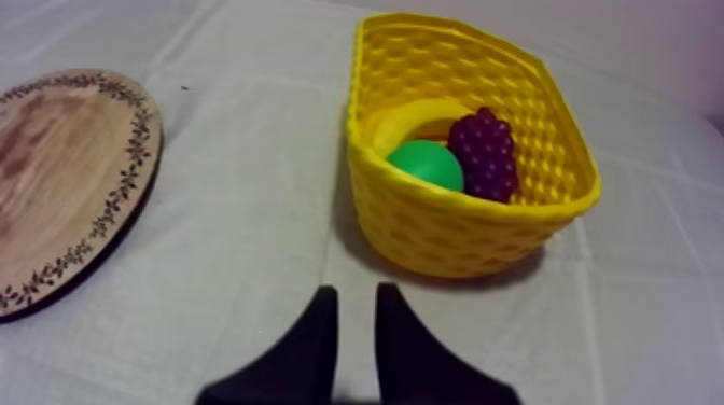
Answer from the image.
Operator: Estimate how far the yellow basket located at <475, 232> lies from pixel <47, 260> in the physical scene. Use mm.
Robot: 303 millimeters
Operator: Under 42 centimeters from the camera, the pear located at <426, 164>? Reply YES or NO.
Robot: YES
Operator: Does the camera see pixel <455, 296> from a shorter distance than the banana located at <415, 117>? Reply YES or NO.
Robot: YES
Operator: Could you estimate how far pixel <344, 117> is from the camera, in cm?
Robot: 40.0 centimeters
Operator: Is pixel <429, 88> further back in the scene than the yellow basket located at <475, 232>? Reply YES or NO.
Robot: YES
